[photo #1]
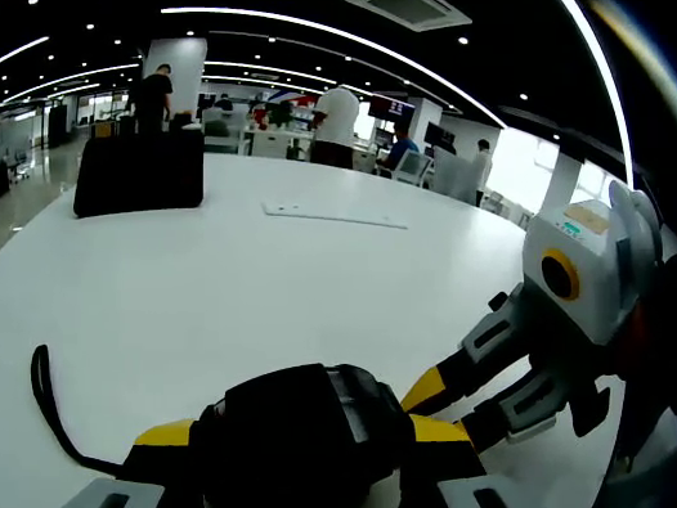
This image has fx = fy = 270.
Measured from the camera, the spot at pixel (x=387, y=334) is 0.236 meters away.
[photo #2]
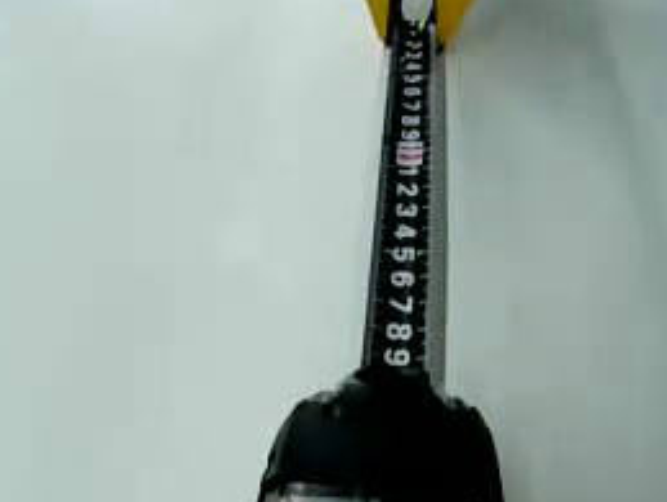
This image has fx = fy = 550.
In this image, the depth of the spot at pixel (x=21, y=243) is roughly 0.238 meters.
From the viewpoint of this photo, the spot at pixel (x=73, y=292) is 0.216 meters away.
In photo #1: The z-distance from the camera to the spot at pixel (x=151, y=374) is 0.135 meters.
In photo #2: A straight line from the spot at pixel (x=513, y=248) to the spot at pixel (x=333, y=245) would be 0.069 meters long.
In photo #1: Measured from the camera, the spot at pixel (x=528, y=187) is 4.559 meters away.
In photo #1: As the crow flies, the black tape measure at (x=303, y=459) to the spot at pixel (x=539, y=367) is 0.152 meters.
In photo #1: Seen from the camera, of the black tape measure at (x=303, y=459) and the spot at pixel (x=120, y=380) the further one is the spot at pixel (x=120, y=380).
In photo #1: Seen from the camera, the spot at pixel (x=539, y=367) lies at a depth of 0.125 meters.
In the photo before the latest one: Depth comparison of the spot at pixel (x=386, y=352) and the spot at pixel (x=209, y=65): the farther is the spot at pixel (x=209, y=65).
